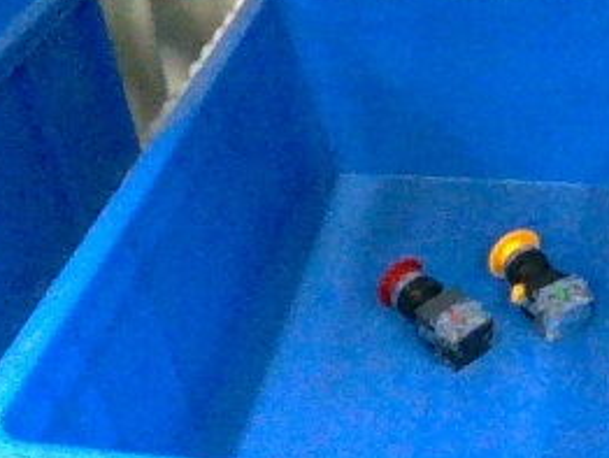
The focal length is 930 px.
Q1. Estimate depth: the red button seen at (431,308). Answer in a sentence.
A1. The red button seen at (431,308) is at a depth of 58.3cm.

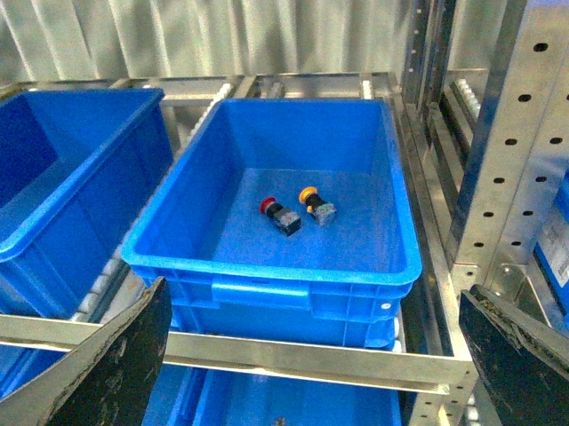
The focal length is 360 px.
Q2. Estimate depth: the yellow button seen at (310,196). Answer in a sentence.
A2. The yellow button seen at (310,196) is at a depth of 68.0cm.

